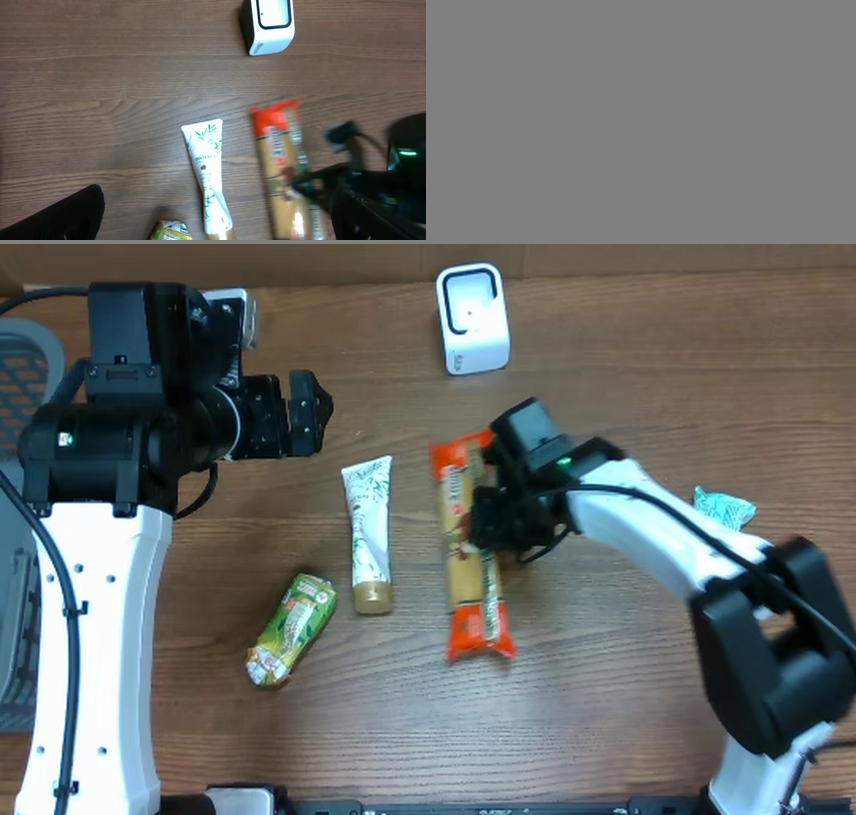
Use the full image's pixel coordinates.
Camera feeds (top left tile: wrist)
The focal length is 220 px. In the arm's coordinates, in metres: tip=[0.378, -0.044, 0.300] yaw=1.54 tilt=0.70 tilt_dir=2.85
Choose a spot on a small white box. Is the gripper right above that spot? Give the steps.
Small white box: at (266, 26)
Going straight down, the gripper lands at: (177, 175)
Error right in the image ≈ 0.154 m
Error up in the image ≈ 0.280 m
Image right, in the arm's axes = (cos(yaw), sin(yaw)) = (cos(1.54), sin(1.54)) = (0.031, 1.000)
Image up, in the arm's axes = (-sin(yaw), cos(yaw)) = (-1.000, 0.031)
Move = error right · image right + error up · image up = 0.154 · (0.031, 1.000) + 0.280 · (-1.000, 0.031) = (-0.275, 0.163) m
Goal = tip + move = (0.378, -0.044) + (-0.275, 0.163) = (0.103, 0.119) m
Distance to move = √((-0.275)² + 0.163²) = 0.320 m
Lined up (within 0.02 m)? 0.320 ≥ 0.02, so no
